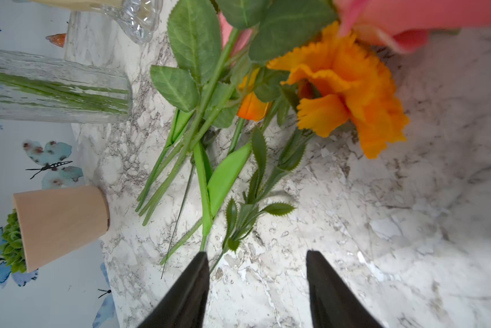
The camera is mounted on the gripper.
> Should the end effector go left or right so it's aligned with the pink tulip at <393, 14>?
With the gripper as reference, the pink tulip at <393, 14> sits to the right.
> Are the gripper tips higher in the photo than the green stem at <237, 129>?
No.
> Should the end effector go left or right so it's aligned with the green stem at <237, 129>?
With the gripper as reference, the green stem at <237, 129> sits to the left.
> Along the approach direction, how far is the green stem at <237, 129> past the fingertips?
The forward distance from the fingertips along the gripper's pointing direction to the green stem at <237, 129> is 0.088 m.
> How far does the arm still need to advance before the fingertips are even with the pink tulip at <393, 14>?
The axial distance from the jaws to the pink tulip at <393, 14> is 0.009 m.
